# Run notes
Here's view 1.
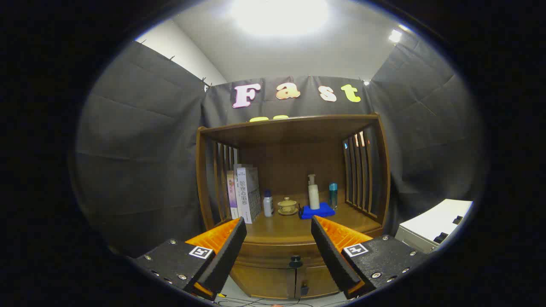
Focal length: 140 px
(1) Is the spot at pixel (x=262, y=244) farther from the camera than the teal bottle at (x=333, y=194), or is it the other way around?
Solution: The teal bottle at (x=333, y=194) is deeper.
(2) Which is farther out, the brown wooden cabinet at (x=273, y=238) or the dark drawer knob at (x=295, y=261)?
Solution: The brown wooden cabinet, it's more distant.
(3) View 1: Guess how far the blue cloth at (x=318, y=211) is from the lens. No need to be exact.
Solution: Approximately 511 mm.
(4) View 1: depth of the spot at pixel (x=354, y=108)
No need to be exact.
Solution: It's roughly 1099 mm from the lens.
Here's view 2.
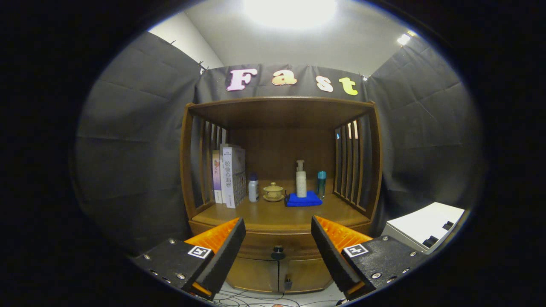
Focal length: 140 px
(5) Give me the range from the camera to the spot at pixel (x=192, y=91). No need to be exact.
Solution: Estimated at 1019 mm.
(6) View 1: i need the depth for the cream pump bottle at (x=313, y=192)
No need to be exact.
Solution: I'd say 575 mm.
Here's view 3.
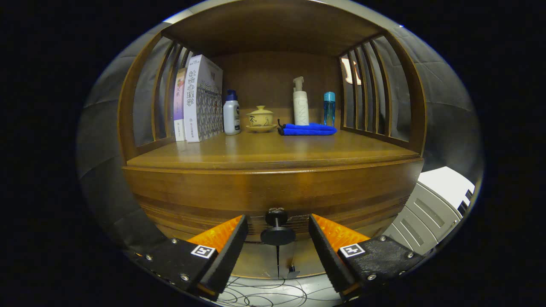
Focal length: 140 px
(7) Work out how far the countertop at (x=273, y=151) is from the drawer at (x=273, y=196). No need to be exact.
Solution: Straight line: 68 mm.
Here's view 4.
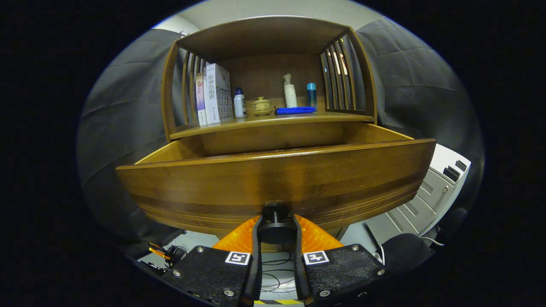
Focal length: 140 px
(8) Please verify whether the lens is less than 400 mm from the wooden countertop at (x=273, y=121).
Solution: yes
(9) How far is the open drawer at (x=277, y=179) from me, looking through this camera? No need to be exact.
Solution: Around 137 mm.
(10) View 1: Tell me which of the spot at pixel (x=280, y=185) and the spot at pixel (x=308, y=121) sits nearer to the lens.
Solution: Pretty sure it's the spot at pixel (x=308, y=121).
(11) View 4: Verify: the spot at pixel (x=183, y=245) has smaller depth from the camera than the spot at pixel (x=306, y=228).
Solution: no
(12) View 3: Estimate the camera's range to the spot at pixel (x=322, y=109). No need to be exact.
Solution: Somewhere near 457 mm.
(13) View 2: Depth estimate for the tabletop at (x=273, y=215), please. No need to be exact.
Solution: It's 420 mm away.
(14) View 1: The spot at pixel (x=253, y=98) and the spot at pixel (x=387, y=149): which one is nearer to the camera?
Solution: It's the spot at pixel (x=387, y=149).
